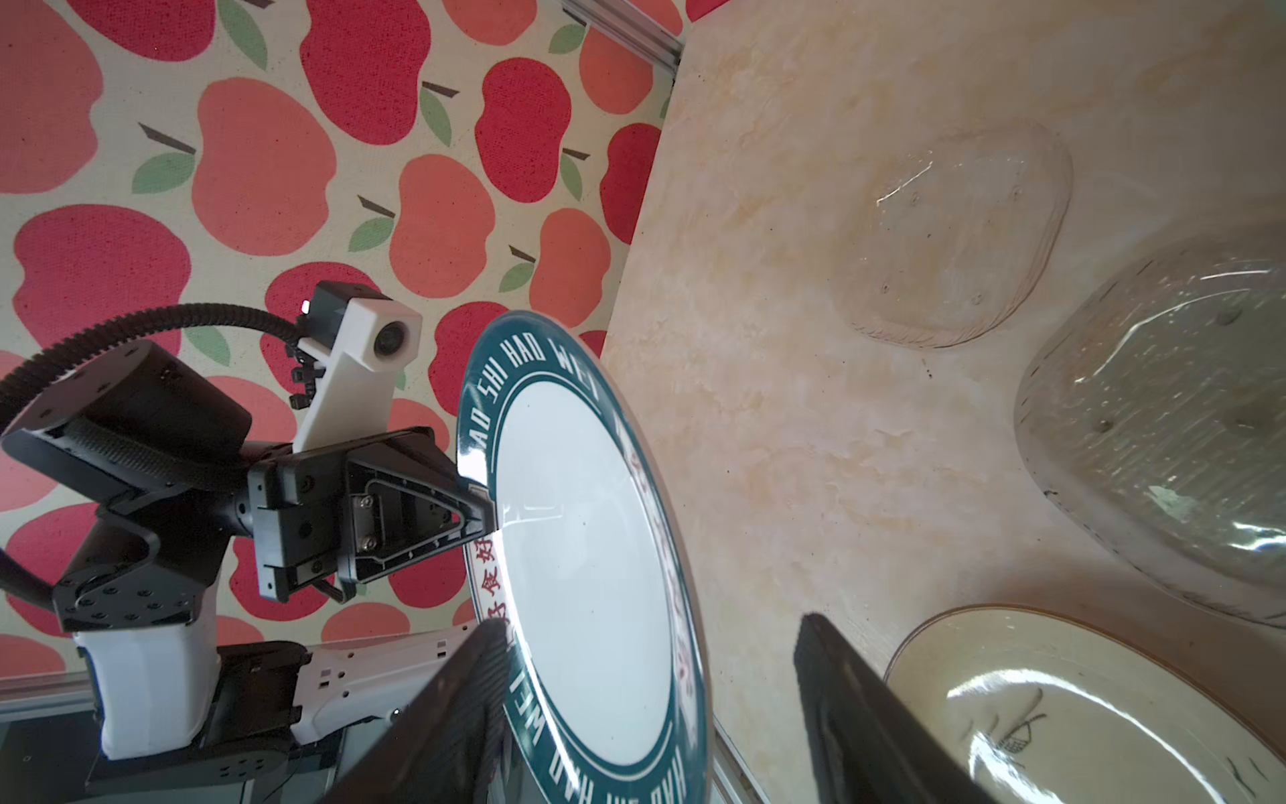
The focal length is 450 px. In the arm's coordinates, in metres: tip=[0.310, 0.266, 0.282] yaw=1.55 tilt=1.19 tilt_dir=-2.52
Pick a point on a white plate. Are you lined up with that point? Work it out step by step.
White plate: at (1060, 715)
Spot straight below the gripper: (691, 635)
Error right in the image ≈ -0.019 m, after correcting for the viewing angle (in raw pixels, the point is right of the landing spot)
Error up in the image ≈ -0.053 m
Image right, in the arm's axes = (cos(yaw), sin(yaw)) = (cos(1.55), sin(1.55)) = (0.021, 1.000)
Image up, in the arm's axes = (-sin(yaw), cos(yaw)) = (-1.000, 0.021)
Move = error right * image right + error up * image up = -0.019 * (0.021, 1.000) + (-0.053) * (-1.000, 0.021) = (0.053, -0.020) m
Target = tip + move = (0.310, 0.266) + (0.053, -0.020) = (0.363, 0.246) m
Distance to move = sqrt(0.053^2 + (-0.020)^2) = 0.057 m
Lined up (within 0.02 m)? 0.057 >= 0.02, so no
